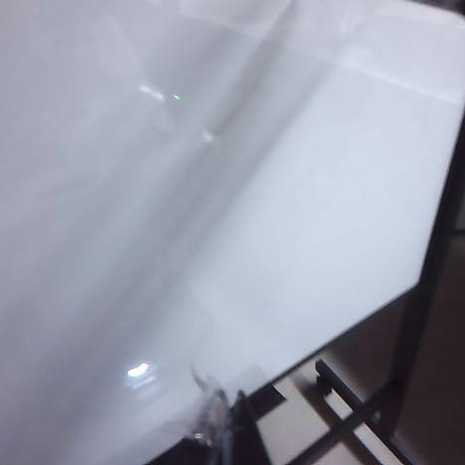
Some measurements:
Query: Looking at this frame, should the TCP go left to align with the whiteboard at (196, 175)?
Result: Yes
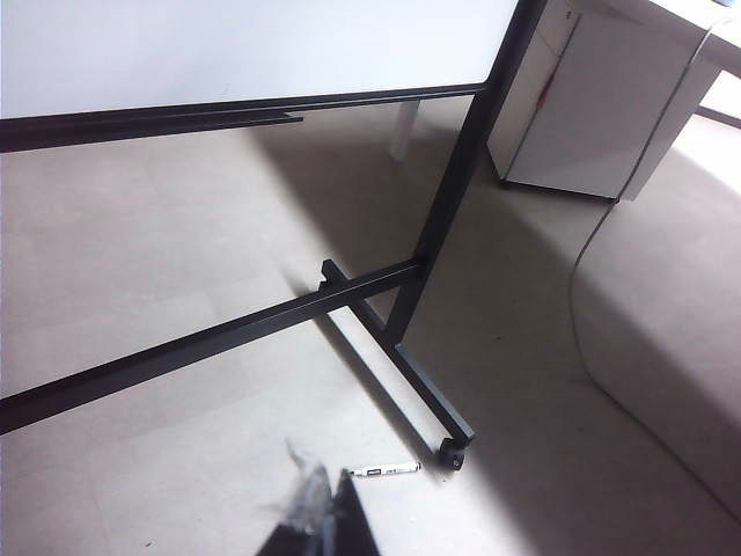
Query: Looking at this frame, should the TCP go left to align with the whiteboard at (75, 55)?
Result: Yes
